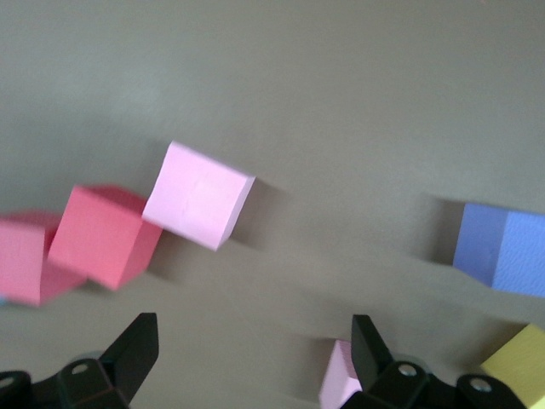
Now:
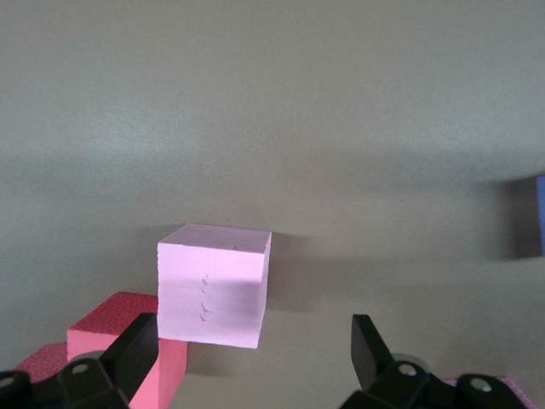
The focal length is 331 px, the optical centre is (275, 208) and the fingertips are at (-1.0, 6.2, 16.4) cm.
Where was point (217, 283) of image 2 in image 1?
[204, 189]
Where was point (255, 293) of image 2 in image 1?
[229, 207]
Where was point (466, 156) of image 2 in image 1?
[420, 169]
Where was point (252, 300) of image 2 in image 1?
[225, 211]
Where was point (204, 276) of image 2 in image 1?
[196, 181]
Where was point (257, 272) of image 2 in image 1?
[236, 191]
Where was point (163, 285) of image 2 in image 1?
[162, 176]
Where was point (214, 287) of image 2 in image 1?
[200, 191]
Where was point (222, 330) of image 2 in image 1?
[194, 226]
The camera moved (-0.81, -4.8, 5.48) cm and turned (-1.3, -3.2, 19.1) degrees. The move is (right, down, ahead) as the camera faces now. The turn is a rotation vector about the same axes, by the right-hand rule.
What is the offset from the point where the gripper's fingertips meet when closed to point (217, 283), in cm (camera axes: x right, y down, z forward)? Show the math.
In image 1: (204, 189)
Lens distortion: small
Corrected for the turn = (204, 189) rotated by (1.3, 3.2, -19.1) degrees = (219, 203)
Shift in y = 203 - 283 = -80 px
Pixels from centre = 203 - 208 = -5 px
Depth = (focal length * move down - pixels from centre * move ahead) / shift = (331 * (-4.8) - (-5) * 5.48) / (-80) = (-1588.8 - (-27.4)) / (-80) = -1561.4 / (-80) = 19.5 cm
Right of the camera = (x - centre x) * depth / focal length = (217 - 275) * 19.5 / 331 = -3.4 cm
Down from the camera = (y - centre y) * depth / focal length = (283 - 208) * 19.5 / 331 = 4.4 cm
Offset = (right, down, depth) - fingertips = (-3.4, 4.4, 19.5) - (-1.0, 6.2, 16.4) = (-2.4, -1.8, 3.1) cm
Between the fingers? no
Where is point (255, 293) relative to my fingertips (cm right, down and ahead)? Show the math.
In image 1: (229, 207)
Lens distortion: small
Corrected for the turn = (229, 207) rotated by (1.3, 3.2, -19.1) degrees = (248, 212)
Shift in y = 212 - 293 = -81 px
Pixels from centre = 212 - 208 = 4 px
Depth = (focal length * move down - pixels from centre * move ahead) / shift = (331 * (-4.8) - 4 * 5.48) / (-81) = (-1588.8 - 21.92) / (-81) = -1610.72 / (-81) = 19.9 cm
Right of the camera = (x - centre x) * depth / focal length = (255 - 275) * 19.9 / 331 = -1.2 cm
Down from the camera = (y - centre y) * depth / focal length = (293 - 208) * 19.9 / 331 = 5.1 cm
Offset = (right, down, depth) - fingertips = (-1.2, 5.1, 19.9) - (-1.0, 6.2, 16.4) = (-0.2, -1.1, 3.5) cm
Between the fingers? no
